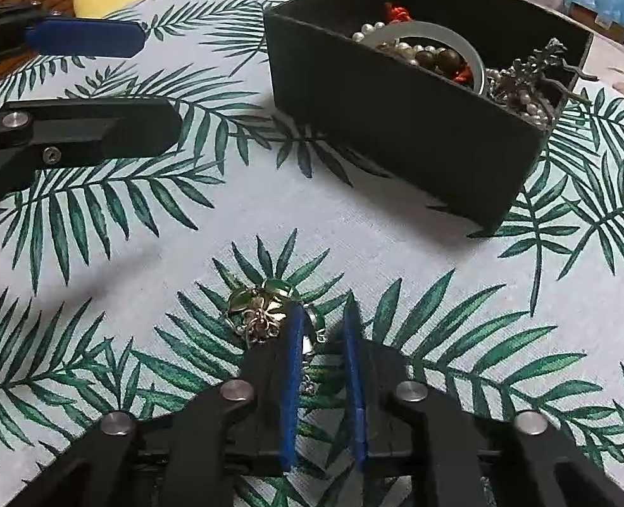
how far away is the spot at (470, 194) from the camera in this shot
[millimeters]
142
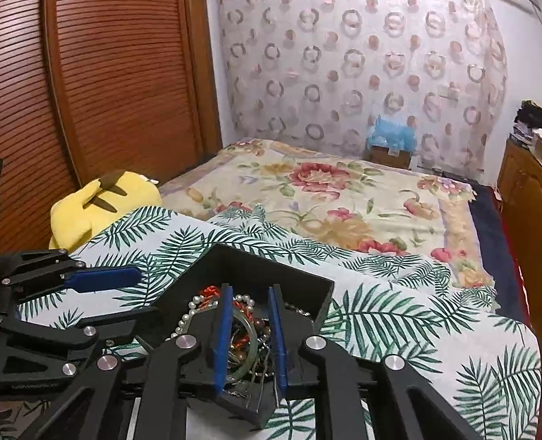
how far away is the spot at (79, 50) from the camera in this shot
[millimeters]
562
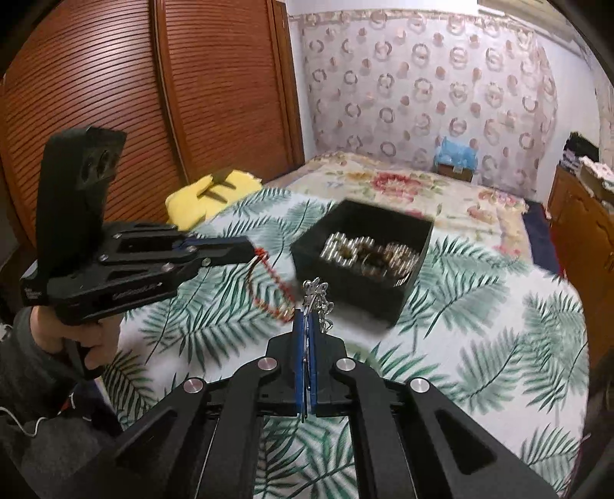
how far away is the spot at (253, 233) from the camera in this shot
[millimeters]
387
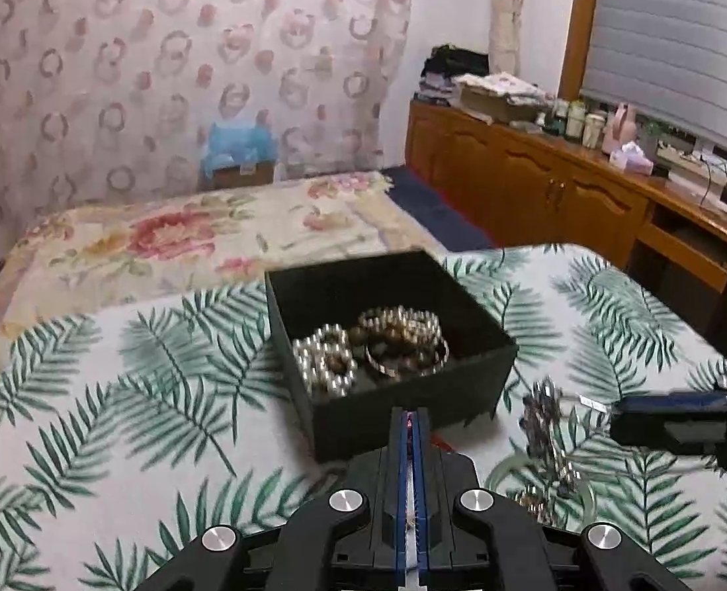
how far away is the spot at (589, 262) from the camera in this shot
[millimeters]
456
